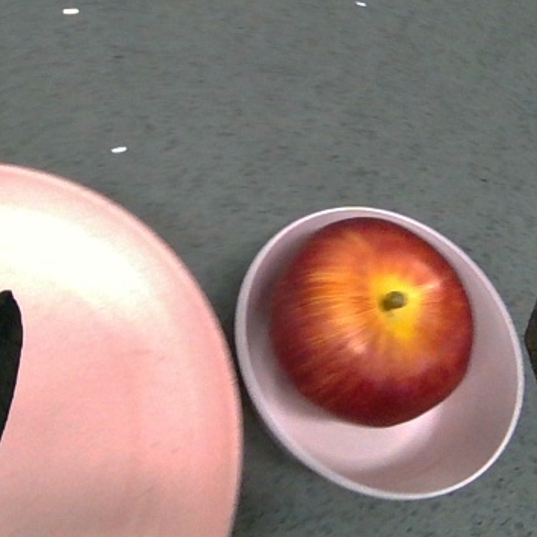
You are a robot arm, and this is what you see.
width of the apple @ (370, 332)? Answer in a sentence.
In reality, the apple @ (370, 332) is 7.3 cm wide.
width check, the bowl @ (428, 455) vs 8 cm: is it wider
yes
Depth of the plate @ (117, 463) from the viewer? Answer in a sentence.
The camera sees the plate @ (117, 463) at a depth of 23.6 cm.
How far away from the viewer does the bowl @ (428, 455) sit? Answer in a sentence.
The bowl @ (428, 455) lies at roughly 24.2 cm from the camera.
